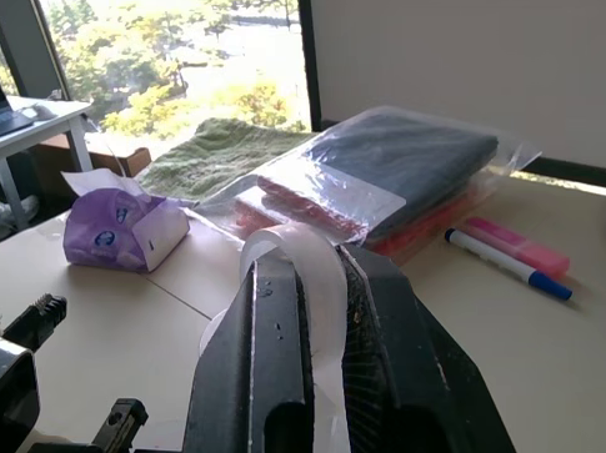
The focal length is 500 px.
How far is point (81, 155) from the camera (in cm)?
144.1
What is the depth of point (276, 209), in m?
0.520
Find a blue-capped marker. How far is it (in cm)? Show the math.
Pixel: (527, 273)
Opposite edges: (446, 231), (570, 296)
Size in the image = √((570 - 446)² + (296 - 231)²) = 140 px
Actual size ≈ 12.3 cm
Depth = focal length · actual size / size in the image = 500 · 12.3 / 140 = 43.9 cm
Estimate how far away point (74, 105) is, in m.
1.392
